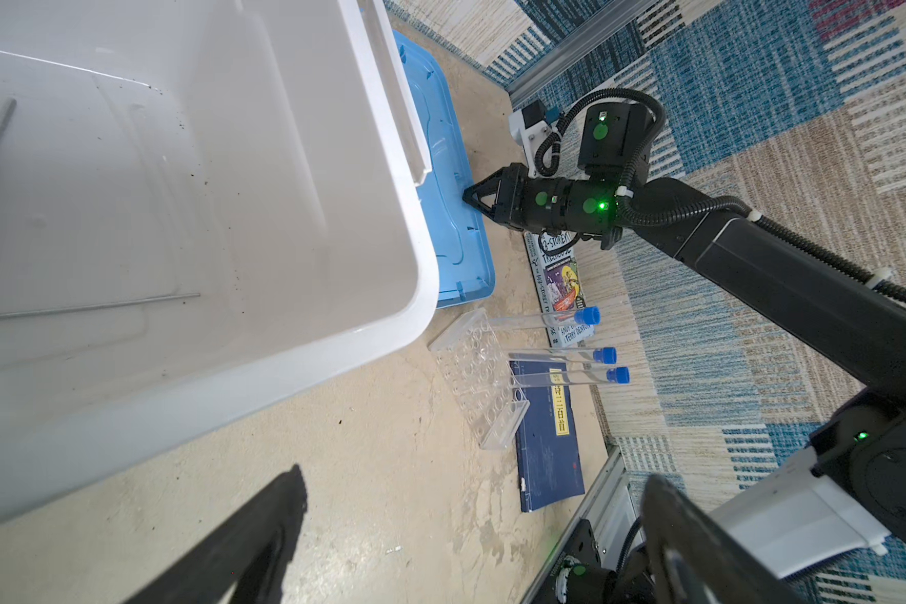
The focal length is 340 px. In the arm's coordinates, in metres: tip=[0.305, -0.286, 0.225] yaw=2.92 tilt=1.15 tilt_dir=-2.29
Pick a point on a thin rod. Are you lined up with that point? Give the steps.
Thin rod: pixel (101, 305)
Where the gripper would land if lowered straight down: (225, 490)
Offset right in the picture: about -0.088 m
Offset up in the picture: about 0.088 m
Picture right, in the arm's axes = (cos(yaw), sin(yaw)) = (cos(2.92), sin(2.92)) = (-0.976, 0.220)
Picture up, in the arm's axes = (-sin(yaw), cos(yaw)) = (-0.220, -0.976)
Move = offset right * picture right + offset up * picture up = -0.088 * (-0.976, 0.220) + 0.088 * (-0.220, -0.976) = (0.067, -0.105) m
Target = tip + move = (0.305, -0.286) + (0.067, -0.105) = (0.372, -0.391) m
Distance to move = sqrt(0.067^2 + (-0.105)^2) = 0.125 m
Lined up (within 0.02 m)? 0.125 >= 0.02, so no
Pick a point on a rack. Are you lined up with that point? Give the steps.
Rack: pixel (480, 383)
Where the gripper would land if lowered straight down: (225, 490)
Offset right in the picture: about 0.227 m
Offset up in the picture: about 0.100 m
Picture right, in the arm's axes = (cos(yaw), sin(yaw)) = (cos(2.92), sin(2.92)) = (-0.976, 0.220)
Picture up, in the arm's axes = (-sin(yaw), cos(yaw)) = (-0.220, -0.976)
Move = offset right * picture right + offset up * picture up = 0.227 * (-0.976, 0.220) + 0.100 * (-0.220, -0.976) = (-0.244, -0.048) m
Target = tip + move = (0.305, -0.286) + (-0.244, -0.048) = (0.061, -0.334) m
Distance to move = sqrt((-0.244)^2 + (-0.048)^2) = 0.249 m
Lined up (within 0.02 m)? 0.249 >= 0.02, so no
